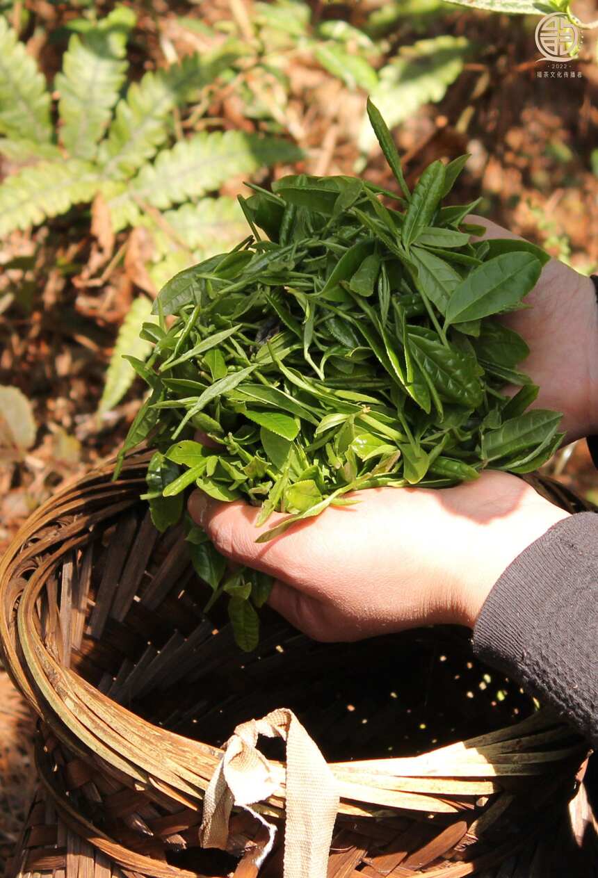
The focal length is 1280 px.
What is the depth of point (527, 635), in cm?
56.0
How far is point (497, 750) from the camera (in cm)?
55.6
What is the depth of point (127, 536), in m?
0.734
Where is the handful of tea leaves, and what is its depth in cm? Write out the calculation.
Location: (336, 358)
Edges: (147, 494), (507, 240)
Size in pixels = sqrt((507 - 147)**2 + (494 - 240)**2) = 441 px
Physical size ~ 21.0 cm
Distance from the camera = focal length * physical size / size in pixels = 1280 * 21.0 / 441 = 61.0 cm
